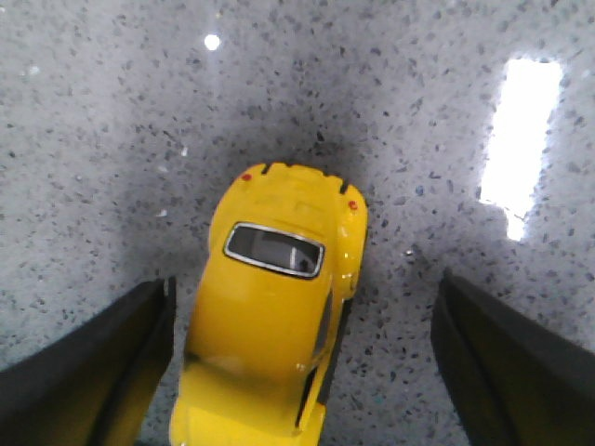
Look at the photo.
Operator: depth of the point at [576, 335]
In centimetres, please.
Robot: Roughly 13.6 cm from the viewpoint.
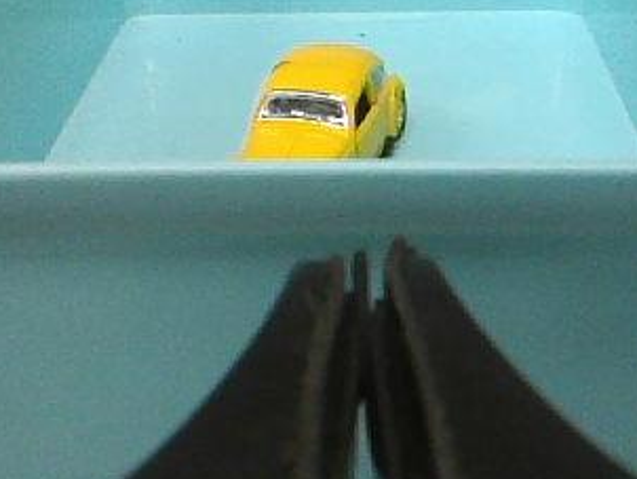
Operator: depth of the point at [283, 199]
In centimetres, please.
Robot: Roughly 18.3 cm from the viewpoint.
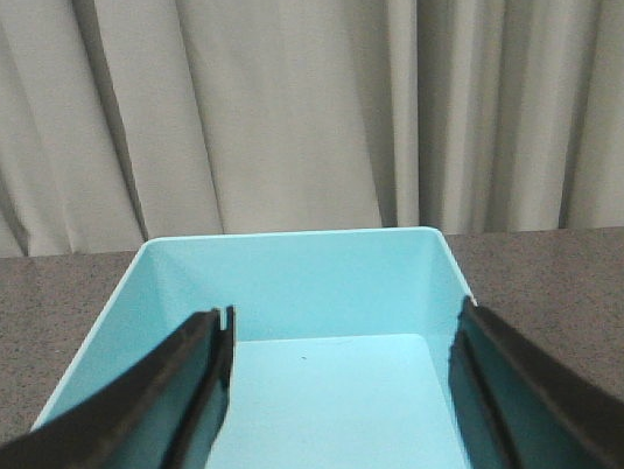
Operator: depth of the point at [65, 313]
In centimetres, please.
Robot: Roughly 57.2 cm from the viewpoint.
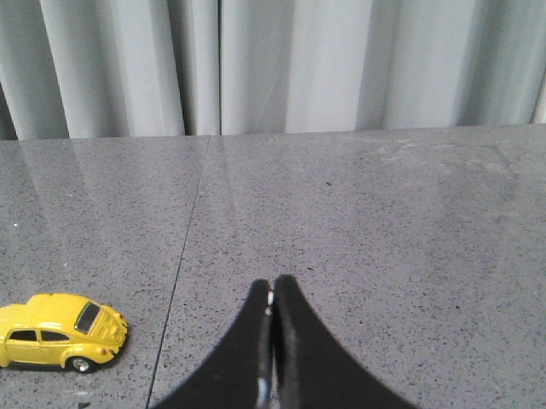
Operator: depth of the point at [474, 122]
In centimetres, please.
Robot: Roughly 74.2 cm from the viewpoint.
